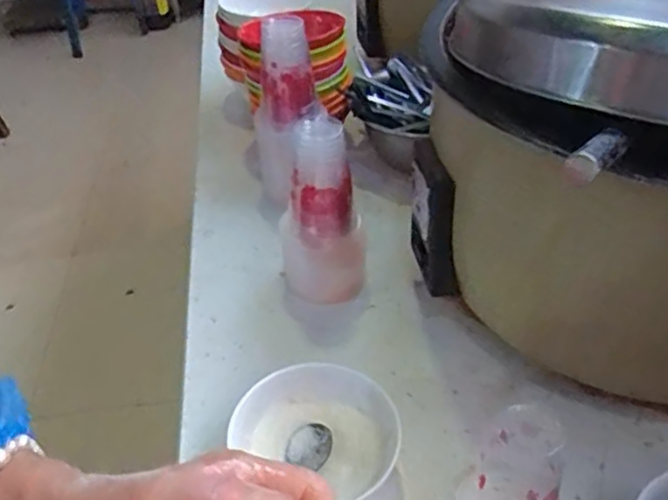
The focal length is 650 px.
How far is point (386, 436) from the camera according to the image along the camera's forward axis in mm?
551

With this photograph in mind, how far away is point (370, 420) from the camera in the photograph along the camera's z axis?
1.860ft

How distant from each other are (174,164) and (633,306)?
6.793ft

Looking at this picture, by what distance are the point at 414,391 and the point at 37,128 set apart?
88.32 inches

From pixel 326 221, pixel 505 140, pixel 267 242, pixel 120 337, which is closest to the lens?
pixel 505 140

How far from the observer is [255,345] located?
0.685 metres

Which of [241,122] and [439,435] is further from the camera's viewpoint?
[241,122]

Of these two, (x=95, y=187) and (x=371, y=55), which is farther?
(x=95, y=187)

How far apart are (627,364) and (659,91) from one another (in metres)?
0.266

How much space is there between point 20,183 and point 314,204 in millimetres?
1934

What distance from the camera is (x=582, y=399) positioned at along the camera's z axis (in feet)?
2.030

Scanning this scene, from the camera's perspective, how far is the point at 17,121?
242.2cm

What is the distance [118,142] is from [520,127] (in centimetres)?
223.0

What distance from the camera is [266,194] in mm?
884

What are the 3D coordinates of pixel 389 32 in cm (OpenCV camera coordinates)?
(9.0, -35.4, 105.3)

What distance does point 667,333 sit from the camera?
52.3 centimetres

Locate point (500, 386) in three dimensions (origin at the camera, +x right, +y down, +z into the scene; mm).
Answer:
(162, 133, 628)

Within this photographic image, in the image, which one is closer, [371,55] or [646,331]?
[646,331]

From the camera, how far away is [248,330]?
2.300 ft

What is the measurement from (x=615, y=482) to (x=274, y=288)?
395 mm

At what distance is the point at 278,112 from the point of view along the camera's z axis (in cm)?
78.1

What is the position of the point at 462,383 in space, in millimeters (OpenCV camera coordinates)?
(123, 128, 623)

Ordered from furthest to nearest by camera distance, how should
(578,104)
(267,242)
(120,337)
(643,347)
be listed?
(120,337) > (267,242) > (643,347) > (578,104)
